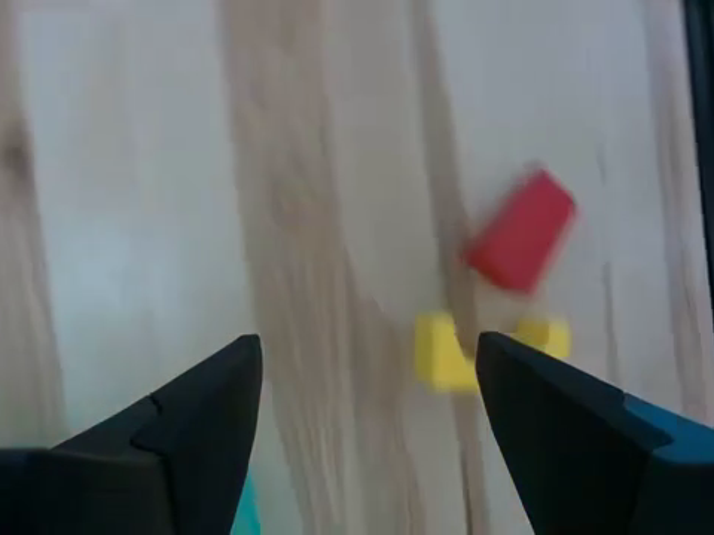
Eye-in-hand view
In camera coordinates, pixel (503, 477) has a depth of 23.9 cm.
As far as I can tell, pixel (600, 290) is 24.8 cm from the camera.
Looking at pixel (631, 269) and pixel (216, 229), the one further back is pixel (631, 269).
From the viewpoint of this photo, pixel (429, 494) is 23.2 cm away.
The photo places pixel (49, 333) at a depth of 20.3 cm.
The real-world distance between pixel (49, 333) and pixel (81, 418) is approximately 4.0 cm.
